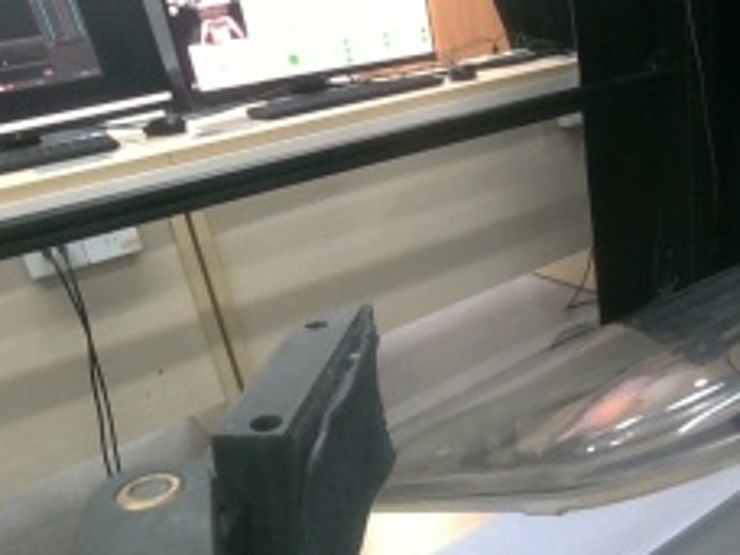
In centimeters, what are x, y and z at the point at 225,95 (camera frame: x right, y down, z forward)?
(-30.4, -39.4, 163.6)

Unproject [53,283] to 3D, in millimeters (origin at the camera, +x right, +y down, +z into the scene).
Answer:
(-505, 14, 1254)

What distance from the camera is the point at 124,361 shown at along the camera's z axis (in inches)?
52.86

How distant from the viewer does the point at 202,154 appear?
133.2 cm

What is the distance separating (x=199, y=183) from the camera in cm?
96.6

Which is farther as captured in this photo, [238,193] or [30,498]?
[30,498]

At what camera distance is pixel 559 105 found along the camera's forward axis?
1.209 m

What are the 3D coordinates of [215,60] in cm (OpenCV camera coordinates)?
(-31.8, -46.2, 160.9)

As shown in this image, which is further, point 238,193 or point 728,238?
point 728,238

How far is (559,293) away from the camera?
2170mm

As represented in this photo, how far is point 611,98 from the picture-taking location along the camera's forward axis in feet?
4.107

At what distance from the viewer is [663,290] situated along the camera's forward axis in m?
1.475

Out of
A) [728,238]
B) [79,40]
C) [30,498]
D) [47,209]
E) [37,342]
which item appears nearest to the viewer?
[47,209]

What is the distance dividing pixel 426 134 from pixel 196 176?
1.130 ft

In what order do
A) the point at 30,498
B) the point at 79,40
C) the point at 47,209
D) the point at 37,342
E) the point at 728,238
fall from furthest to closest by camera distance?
the point at 30,498 → the point at 79,40 → the point at 728,238 → the point at 37,342 → the point at 47,209

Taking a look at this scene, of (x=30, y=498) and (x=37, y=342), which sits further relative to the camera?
(x=30, y=498)

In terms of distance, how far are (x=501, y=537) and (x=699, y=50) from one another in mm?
1188

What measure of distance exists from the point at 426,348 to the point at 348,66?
785 mm

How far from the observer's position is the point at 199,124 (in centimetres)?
153.9

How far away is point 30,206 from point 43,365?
1.376ft

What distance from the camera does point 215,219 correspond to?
4.528 ft

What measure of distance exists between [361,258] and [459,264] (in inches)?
10.02

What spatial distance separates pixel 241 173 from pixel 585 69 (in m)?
0.648
